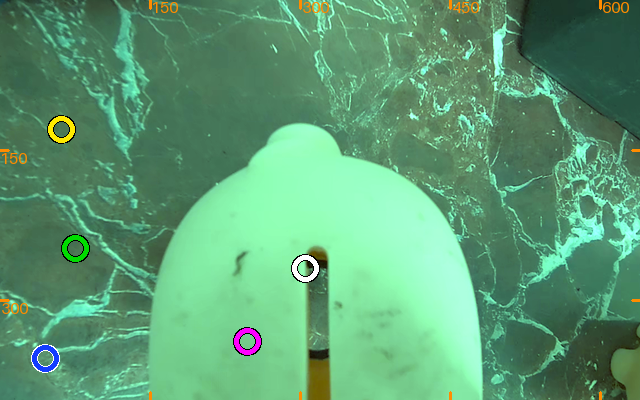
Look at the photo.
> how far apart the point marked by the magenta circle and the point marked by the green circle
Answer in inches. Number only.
5.0
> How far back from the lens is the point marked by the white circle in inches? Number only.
3.4
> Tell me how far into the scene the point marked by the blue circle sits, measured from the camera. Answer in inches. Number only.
6.2
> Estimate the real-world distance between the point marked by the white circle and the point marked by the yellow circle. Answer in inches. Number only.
5.8
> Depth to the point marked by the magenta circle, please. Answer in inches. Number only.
3.2
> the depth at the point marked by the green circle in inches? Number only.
6.5
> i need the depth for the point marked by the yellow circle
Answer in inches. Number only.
6.7
